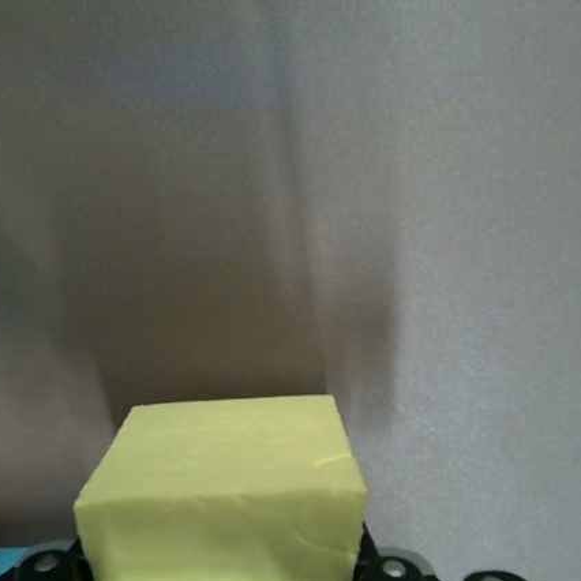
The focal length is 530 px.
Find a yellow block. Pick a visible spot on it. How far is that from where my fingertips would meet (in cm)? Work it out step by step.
Where the fingertips would meet: pixel (234, 533), depth ≈ 16.4 cm
Yellow block: pixel (218, 512), depth ≈ 11.2 cm
Forward = object depth - fingertip depth = 11.2 - 16.4 = -5.2 cm
Right of the fingertips ≈ 0.0 cm
Down from the fingertips ≈ -2.4 cm
Total distance = √(forward² + right² + down²) = √((-5.2)² + 0.0² + (-2.4)²) = 5.7 cm
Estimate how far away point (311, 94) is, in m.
0.150
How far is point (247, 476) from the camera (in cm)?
11.7
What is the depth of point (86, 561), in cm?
12.7
